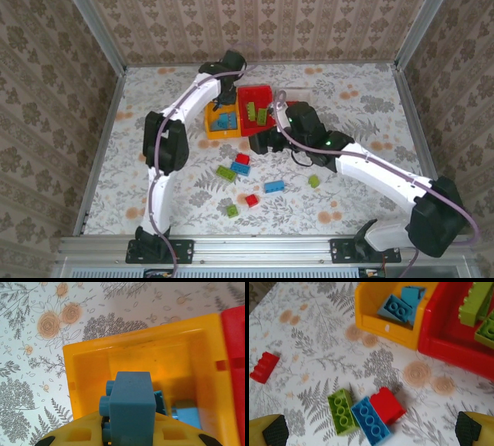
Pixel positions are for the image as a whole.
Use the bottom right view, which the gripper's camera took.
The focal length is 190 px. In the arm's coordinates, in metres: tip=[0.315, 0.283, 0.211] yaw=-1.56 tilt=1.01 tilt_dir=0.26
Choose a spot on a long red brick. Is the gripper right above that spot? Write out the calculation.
Long red brick: at (265, 367)
Where the gripper would land: (426, 444)
Error right in the picture: about -0.303 m
Error up in the picture: about 0.154 m
Picture right, in the arm's axes = (cos(yaw), sin(yaw)) = (cos(-1.56), sin(-1.56)) = (0.011, -1.000)
Picture up, in the arm's axes = (-sin(yaw), cos(yaw)) = (1.000, 0.011)
Move = error right * picture right + error up * picture up = -0.303 * (0.011, -1.000) + 0.154 * (1.000, 0.011) = (0.151, 0.305) m
Goal = tip + move = (0.315, 0.283) + (0.151, 0.305) = (0.466, 0.588) m
Distance to move = sqrt(0.151^2 + 0.305^2) = 0.340 m
Lined up (within 0.02 m)? 0.340 >= 0.02, so no
